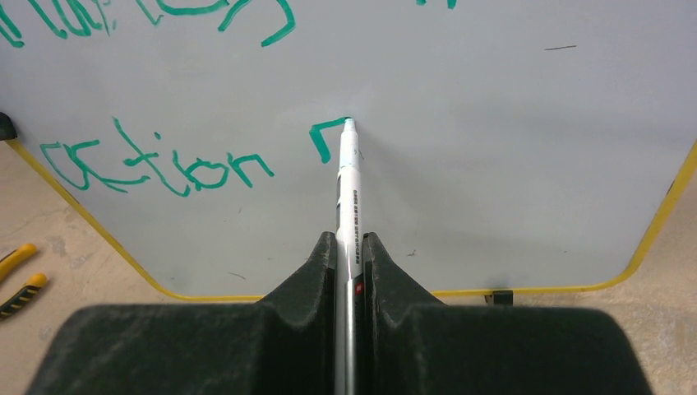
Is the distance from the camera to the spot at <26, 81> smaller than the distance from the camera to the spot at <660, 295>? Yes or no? Yes
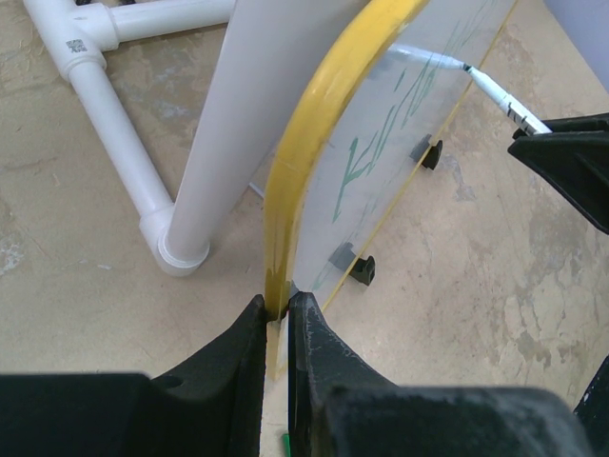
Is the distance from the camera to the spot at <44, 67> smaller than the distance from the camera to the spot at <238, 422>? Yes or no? No
